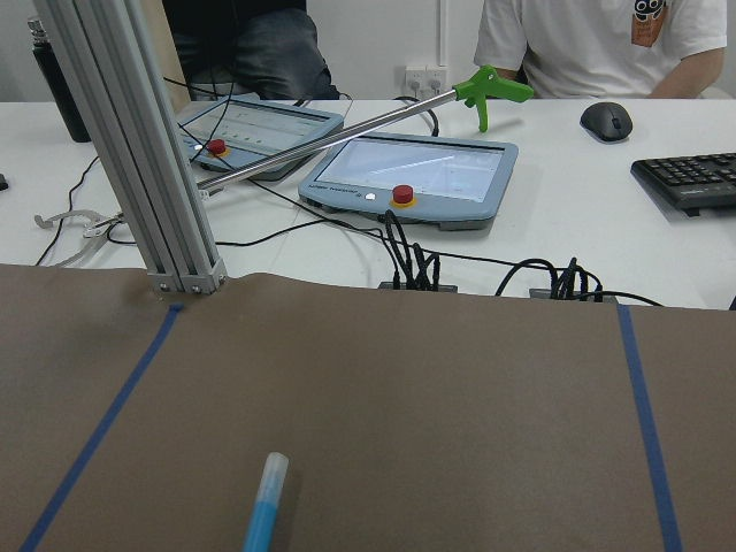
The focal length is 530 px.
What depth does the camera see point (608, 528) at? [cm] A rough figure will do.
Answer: The depth is 33 cm.
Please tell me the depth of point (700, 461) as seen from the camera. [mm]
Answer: The depth is 352 mm.
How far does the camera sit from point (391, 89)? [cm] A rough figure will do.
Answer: I'd say 231 cm.
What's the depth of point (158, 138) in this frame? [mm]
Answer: Estimated at 408 mm.
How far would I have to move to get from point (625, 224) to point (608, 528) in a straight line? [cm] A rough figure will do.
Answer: About 50 cm.
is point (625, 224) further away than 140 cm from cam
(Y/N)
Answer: N
